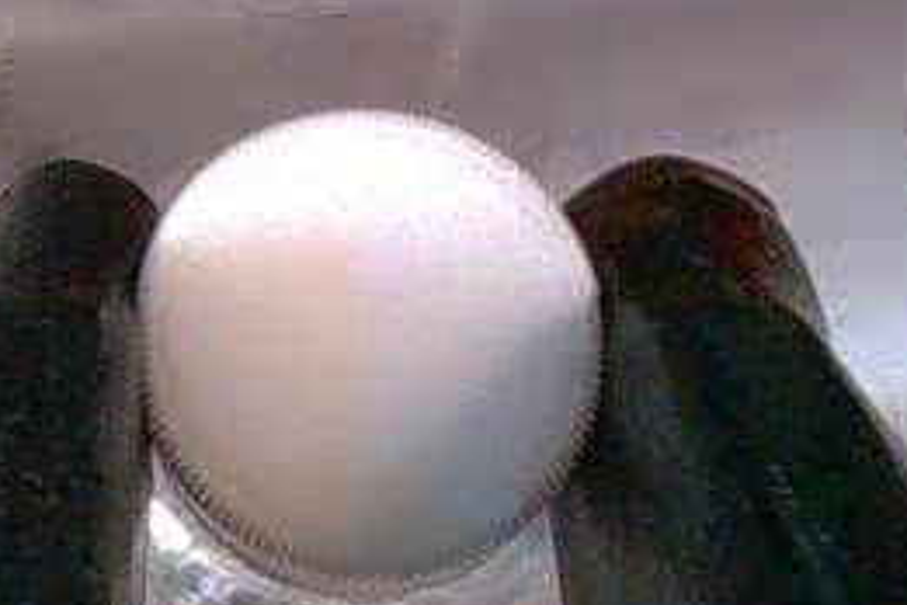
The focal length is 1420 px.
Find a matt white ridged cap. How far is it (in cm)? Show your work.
Pixel: (370, 297)
Edge pixels: (370, 113), (370, 585)
Size in the image = 585 - 113 = 472 px
True size: about 2.8 cm
Depth = focal length * true size / size in the image = 1420 * 2.8 / 472 = 8.4 cm
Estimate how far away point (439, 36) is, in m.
0.399
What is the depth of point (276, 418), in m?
0.083
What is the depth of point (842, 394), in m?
0.072
